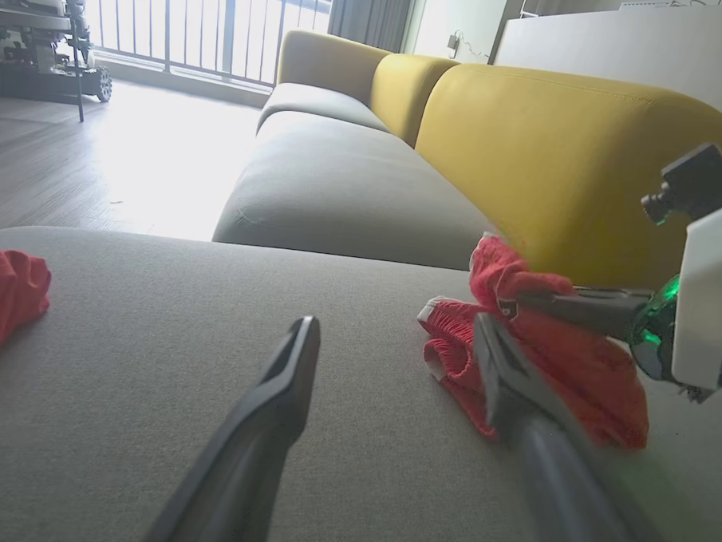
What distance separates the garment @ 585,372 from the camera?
It's about 25.7cm away.

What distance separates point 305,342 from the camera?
It's about 9.3cm away.

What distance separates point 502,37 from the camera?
It's about 173.7cm away.

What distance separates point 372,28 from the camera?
It's about 343.4cm away.

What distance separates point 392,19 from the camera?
It's about 340.7cm away.

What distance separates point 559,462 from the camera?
It's about 6.1cm away.

